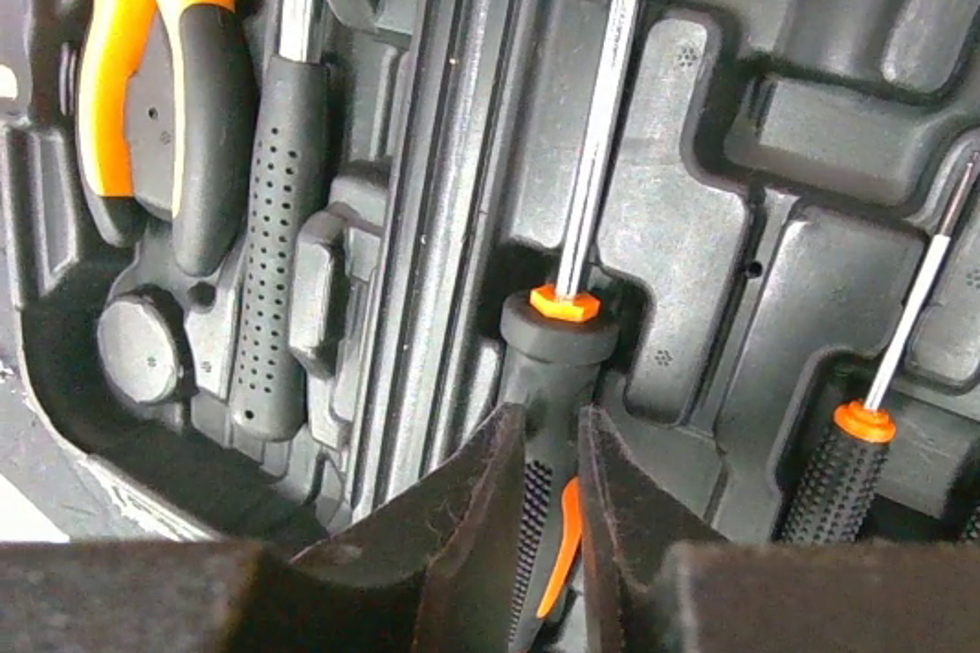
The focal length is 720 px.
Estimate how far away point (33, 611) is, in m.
0.032
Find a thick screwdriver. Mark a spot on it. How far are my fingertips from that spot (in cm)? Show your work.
Where the fingertips would meet: at (551, 425), depth ≈ 14.9 cm
Thick screwdriver: at (267, 400), depth ≈ 19.8 cm
Forward = object depth - fingertip depth = 19.8 - 14.9 = 4.9 cm
Right of the fingertips ≈ -8.1 cm
Down from the fingertips ≈ 0.0 cm
Total distance = √(forward² + right² + down²) = √(4.9² + (-8.1)² + 0.0²) = 9.5 cm
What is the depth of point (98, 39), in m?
0.188
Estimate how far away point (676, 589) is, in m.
0.033
